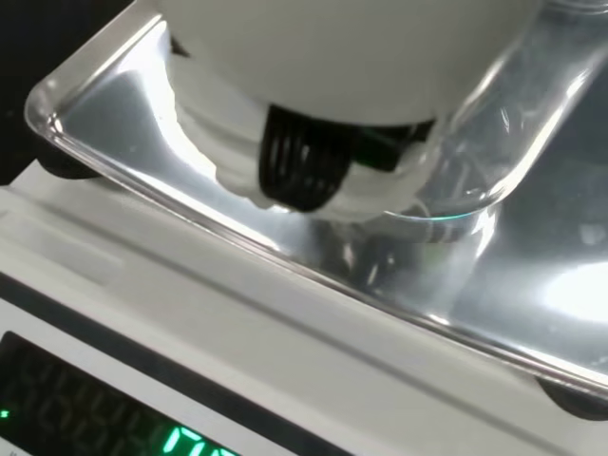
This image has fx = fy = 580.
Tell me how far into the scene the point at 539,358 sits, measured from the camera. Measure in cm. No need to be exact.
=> Roughly 14 cm.
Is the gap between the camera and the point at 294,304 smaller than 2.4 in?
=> No
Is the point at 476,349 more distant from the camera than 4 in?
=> Yes
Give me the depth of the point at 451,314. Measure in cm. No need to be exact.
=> 14 cm, roughly.
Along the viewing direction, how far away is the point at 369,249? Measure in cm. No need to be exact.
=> About 15 cm from the camera.
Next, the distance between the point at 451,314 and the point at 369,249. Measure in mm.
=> Roughly 27 mm.
